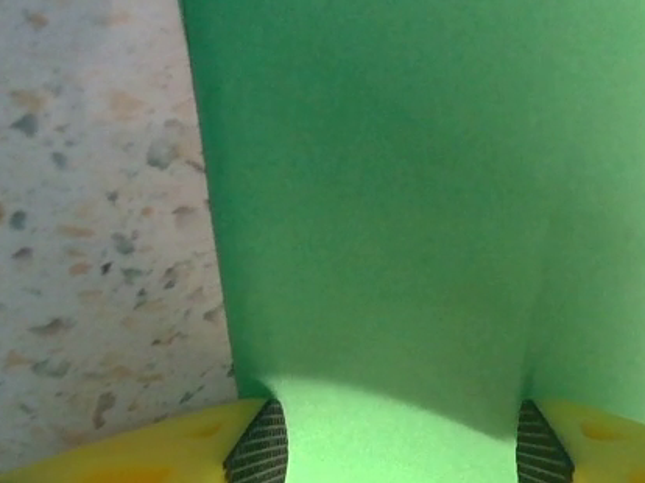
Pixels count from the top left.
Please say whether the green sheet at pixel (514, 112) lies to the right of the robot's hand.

Yep.

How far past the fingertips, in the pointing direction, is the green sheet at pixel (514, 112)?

17 millimeters.

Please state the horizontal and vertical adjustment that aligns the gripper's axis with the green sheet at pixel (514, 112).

Right: 16 millimeters / up: 45 millimeters.

